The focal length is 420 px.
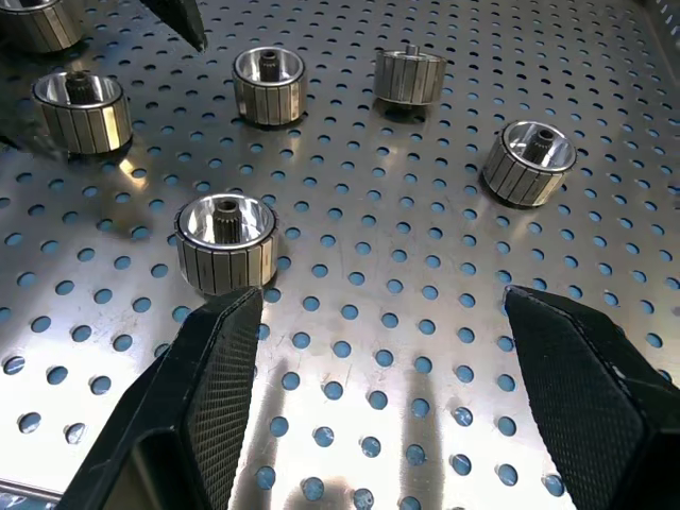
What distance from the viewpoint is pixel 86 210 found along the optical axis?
0.599 feet

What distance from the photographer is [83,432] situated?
13.4cm

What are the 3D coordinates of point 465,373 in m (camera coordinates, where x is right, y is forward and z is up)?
(0.050, 0.159, -0.045)

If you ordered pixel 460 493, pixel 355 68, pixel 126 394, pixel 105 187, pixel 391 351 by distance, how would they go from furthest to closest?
pixel 355 68
pixel 105 187
pixel 391 351
pixel 460 493
pixel 126 394

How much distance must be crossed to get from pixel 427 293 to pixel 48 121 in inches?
7.20

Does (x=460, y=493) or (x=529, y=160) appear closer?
(x=460, y=493)

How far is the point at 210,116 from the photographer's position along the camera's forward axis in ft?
0.741

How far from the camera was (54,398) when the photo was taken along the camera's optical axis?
0.138 meters

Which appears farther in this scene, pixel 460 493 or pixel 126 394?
pixel 460 493

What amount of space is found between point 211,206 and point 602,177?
0.205 metres

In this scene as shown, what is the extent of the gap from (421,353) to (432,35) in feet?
0.778

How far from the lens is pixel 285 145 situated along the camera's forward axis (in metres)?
0.217

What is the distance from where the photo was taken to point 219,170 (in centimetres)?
20.4

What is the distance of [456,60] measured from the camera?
0.907 ft

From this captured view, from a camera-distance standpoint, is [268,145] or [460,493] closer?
[460,493]

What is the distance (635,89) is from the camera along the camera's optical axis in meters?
0.281

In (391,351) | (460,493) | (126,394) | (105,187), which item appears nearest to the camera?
(126,394)

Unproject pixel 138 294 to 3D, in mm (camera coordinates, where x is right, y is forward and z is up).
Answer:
(-76, 163, -16)

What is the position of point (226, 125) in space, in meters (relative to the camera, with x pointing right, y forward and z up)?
(-0.057, 0.222, 0.068)

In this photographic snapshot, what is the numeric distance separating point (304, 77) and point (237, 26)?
105 millimetres

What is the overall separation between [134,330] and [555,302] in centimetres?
13.9

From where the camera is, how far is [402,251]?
0.187 m

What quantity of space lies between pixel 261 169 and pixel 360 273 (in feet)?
0.242
